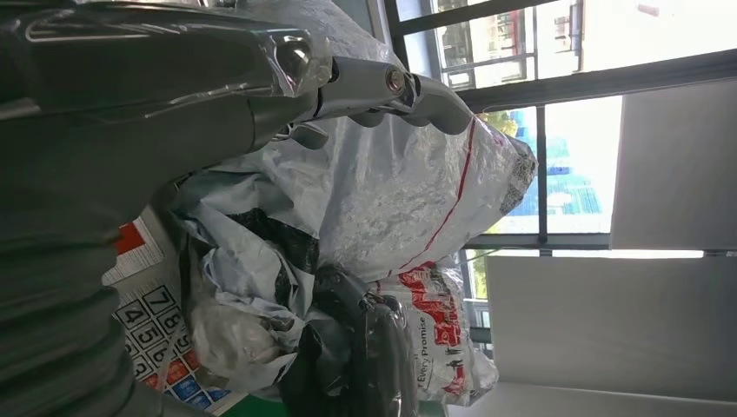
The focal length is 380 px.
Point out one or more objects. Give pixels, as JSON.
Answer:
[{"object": "package", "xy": [392, 200]}, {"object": "scale keypad", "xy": [148, 321]}]

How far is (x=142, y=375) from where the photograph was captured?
0.18 metres
